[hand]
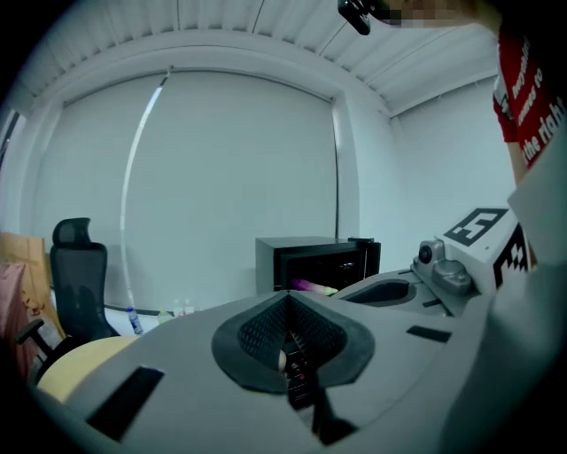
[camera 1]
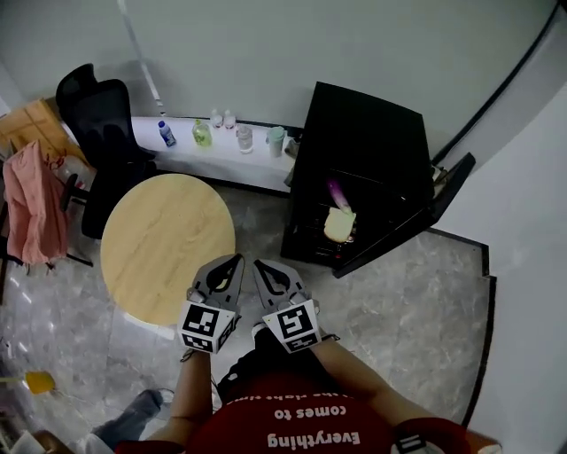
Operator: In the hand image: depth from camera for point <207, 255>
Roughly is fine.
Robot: 80 centimetres.
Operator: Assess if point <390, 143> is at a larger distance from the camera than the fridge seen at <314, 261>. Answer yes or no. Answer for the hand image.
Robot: Yes.
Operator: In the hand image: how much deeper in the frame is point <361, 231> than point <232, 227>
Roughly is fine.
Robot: 17 centimetres.
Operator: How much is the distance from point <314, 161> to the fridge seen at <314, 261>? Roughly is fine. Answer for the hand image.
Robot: 90 centimetres.
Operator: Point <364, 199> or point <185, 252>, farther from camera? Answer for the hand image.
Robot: Point <364, 199>.
